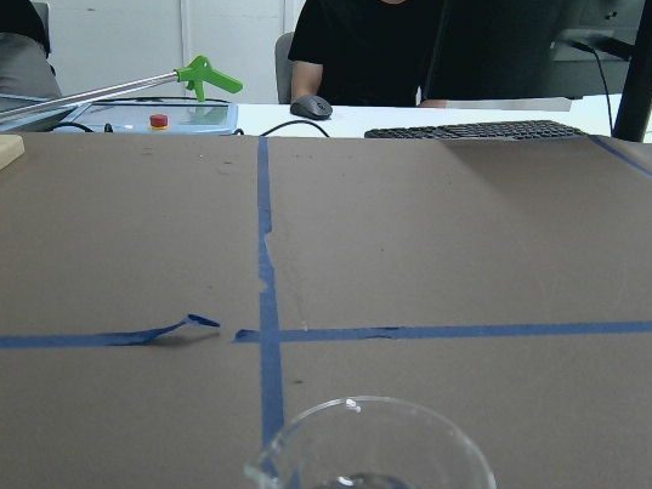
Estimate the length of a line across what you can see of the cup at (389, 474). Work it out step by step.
True span: about 9.1 cm
Edge pixels: (248, 474), (492, 474)
Apparent span = 492 - 248 = 244 px
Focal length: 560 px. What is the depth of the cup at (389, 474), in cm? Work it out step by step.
Distance = focal length * true span / apparent span = 560 * 9.1 / 244 = 20.9 cm
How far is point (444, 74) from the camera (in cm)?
69.8
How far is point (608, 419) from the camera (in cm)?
24.8
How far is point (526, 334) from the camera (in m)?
0.30
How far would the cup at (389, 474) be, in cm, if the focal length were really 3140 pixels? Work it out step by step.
Distance = focal length * true span / apparent span = 3140 * 9.1 / 244 = 117.1 cm
